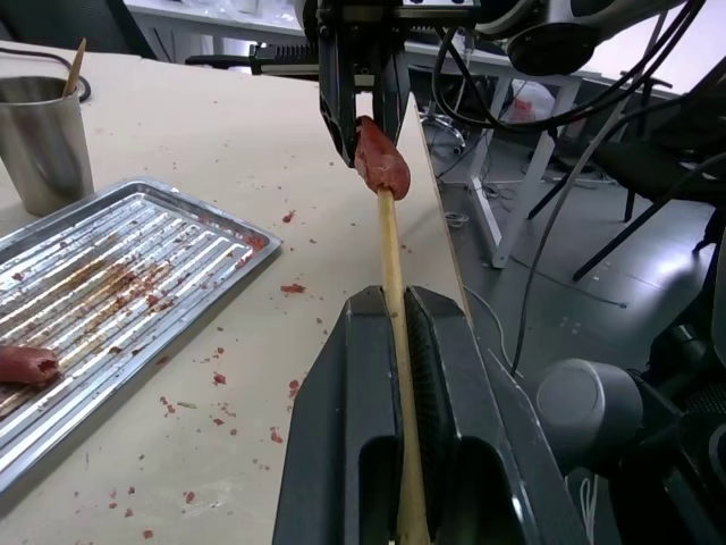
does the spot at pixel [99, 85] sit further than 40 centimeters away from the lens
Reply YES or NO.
YES
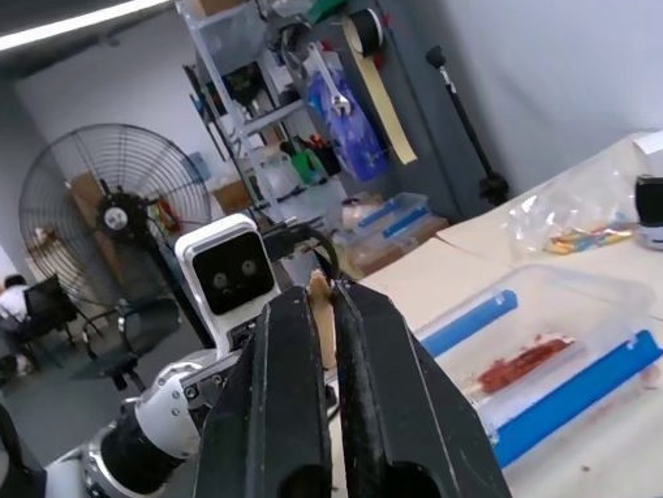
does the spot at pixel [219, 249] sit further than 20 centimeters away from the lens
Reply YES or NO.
YES
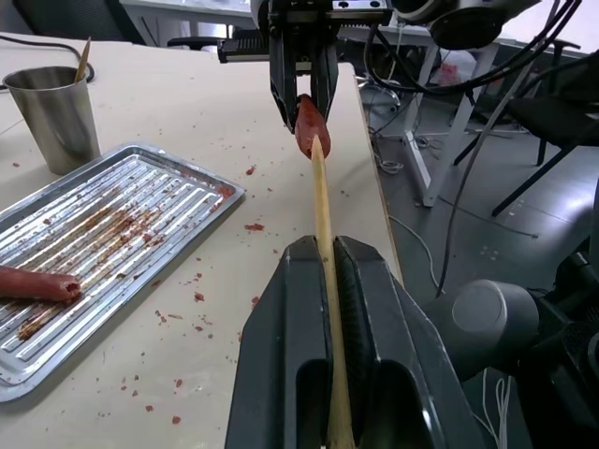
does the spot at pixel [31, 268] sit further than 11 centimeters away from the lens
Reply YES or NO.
YES
